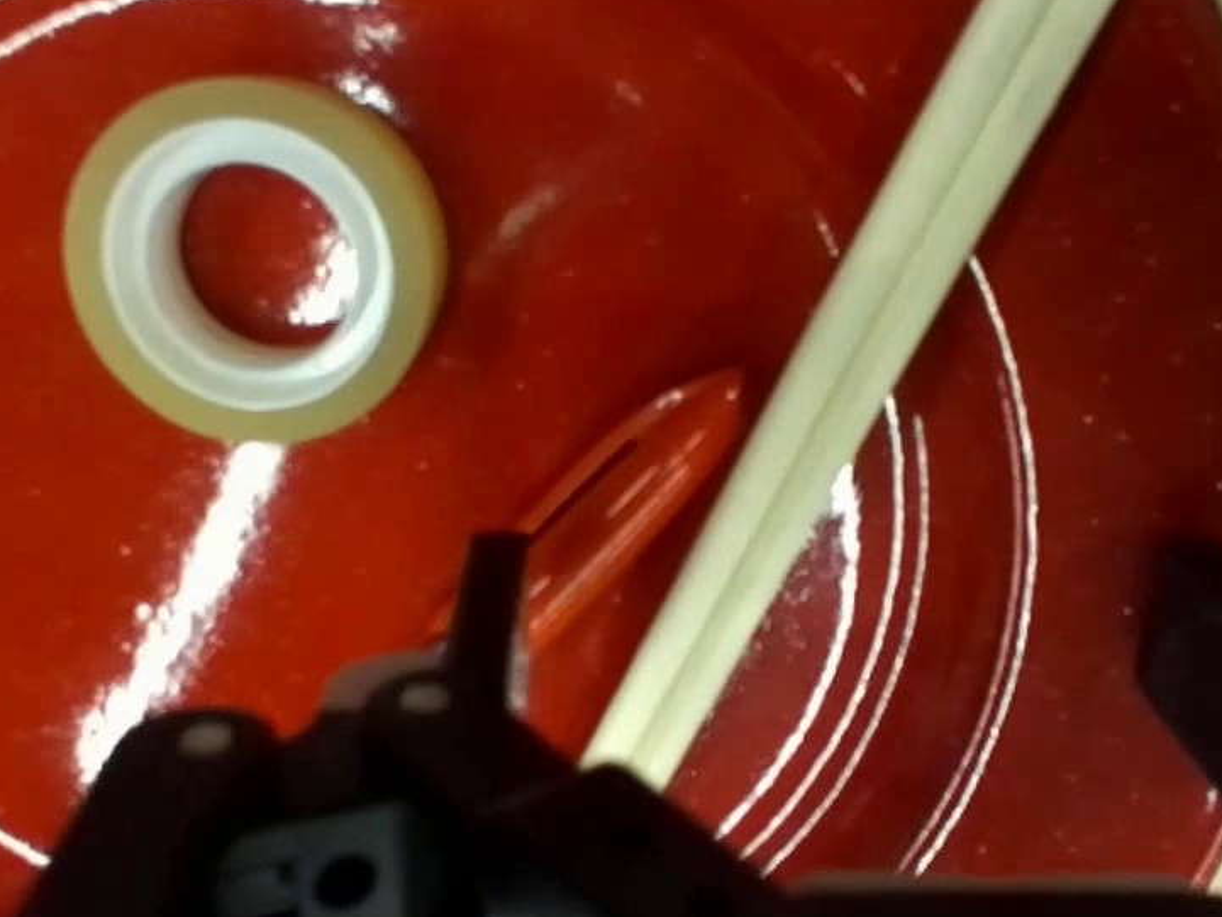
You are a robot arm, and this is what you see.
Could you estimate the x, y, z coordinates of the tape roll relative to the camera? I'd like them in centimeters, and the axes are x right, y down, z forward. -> (-4.6, -0.8, 15.8)
